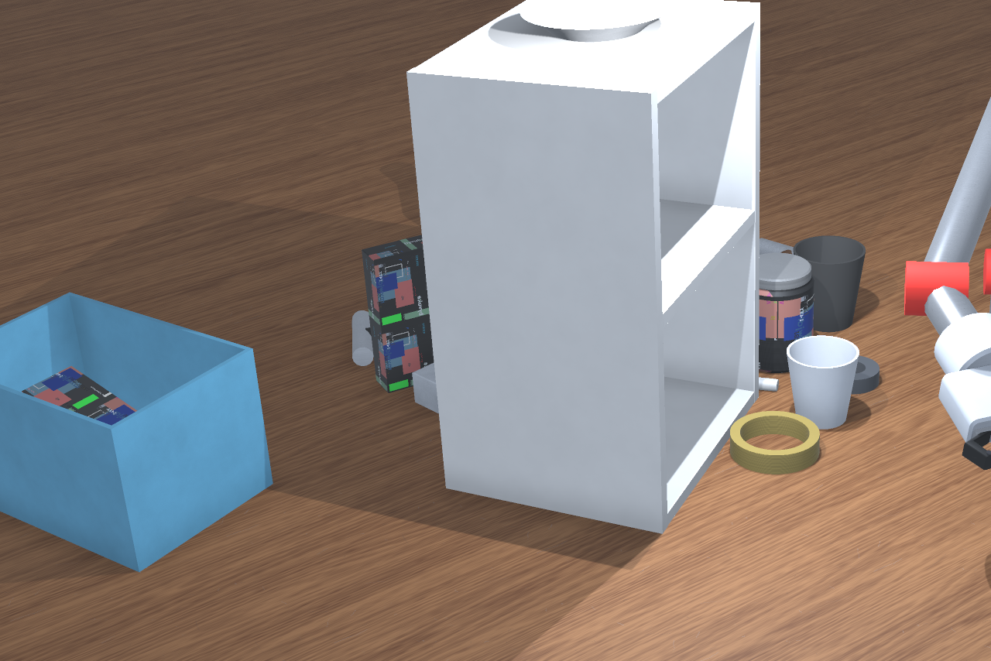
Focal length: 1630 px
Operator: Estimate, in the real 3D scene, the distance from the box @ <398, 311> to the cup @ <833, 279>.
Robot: roughly 0.54 meters
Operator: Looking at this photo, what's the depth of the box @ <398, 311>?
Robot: roughly 1.95 meters
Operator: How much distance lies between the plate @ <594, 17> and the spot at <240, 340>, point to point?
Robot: roughly 0.72 meters
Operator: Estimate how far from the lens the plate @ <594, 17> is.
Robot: roughly 1.69 meters
